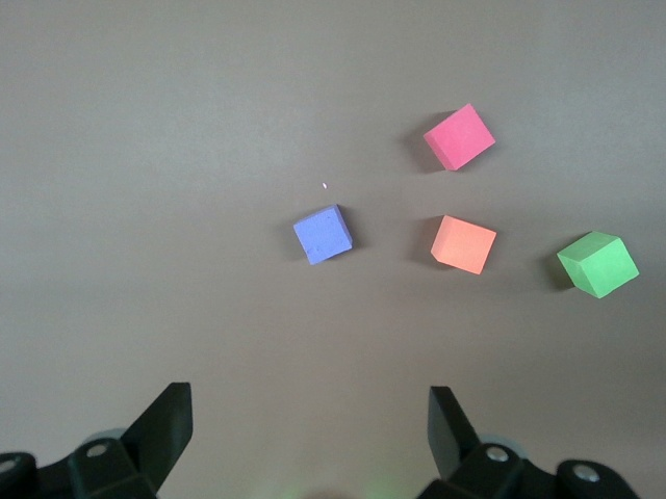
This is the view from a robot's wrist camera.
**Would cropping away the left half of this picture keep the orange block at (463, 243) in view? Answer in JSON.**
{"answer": "yes"}

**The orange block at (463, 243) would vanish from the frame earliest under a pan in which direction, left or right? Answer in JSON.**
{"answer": "left"}

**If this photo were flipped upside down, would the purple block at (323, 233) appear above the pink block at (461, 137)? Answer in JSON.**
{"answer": "yes"}

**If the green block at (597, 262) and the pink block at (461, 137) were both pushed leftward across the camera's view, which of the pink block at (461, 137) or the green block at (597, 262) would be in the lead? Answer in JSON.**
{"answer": "the pink block"}

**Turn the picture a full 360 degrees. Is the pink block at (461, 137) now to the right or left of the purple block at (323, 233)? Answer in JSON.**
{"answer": "right"}

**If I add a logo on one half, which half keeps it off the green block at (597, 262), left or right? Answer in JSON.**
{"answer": "left"}

